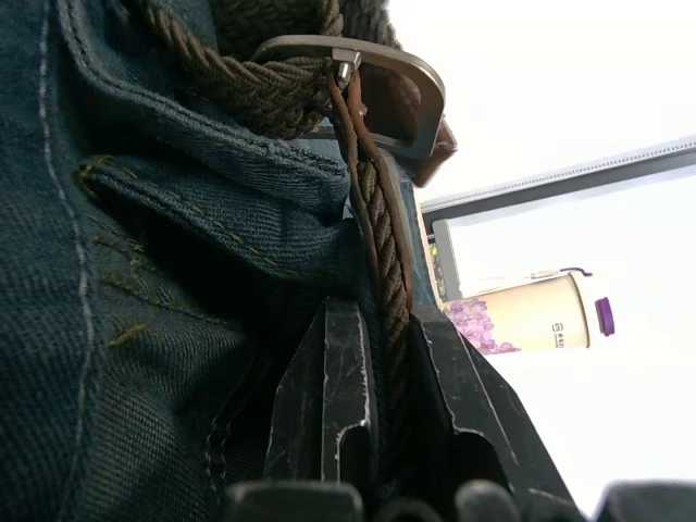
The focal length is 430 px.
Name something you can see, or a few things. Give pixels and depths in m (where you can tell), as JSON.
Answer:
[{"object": "belt strand", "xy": [383, 249]}, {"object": "buckle", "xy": [419, 81], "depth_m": 0.103}]

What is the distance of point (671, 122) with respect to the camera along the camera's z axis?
2.370 feet

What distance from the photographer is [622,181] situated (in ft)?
2.452

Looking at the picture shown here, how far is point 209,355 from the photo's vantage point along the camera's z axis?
93mm

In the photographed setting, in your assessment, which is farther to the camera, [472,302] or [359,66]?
[472,302]

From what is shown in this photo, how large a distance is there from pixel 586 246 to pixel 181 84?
0.805 m

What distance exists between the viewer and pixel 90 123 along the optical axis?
84 millimetres

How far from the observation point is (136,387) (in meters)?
0.074

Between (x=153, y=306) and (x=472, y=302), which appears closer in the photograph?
(x=153, y=306)

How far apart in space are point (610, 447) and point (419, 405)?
82.3 cm

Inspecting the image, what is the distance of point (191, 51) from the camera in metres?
0.098

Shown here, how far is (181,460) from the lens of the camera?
8.0 centimetres

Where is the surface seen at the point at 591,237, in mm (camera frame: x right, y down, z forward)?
(431, -48, 759)

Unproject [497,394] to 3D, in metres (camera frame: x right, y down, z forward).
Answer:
(0.023, 0.020, 0.067)

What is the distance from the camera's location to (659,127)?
731 millimetres

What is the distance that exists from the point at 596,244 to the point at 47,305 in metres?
0.847

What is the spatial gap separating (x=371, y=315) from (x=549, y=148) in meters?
0.804
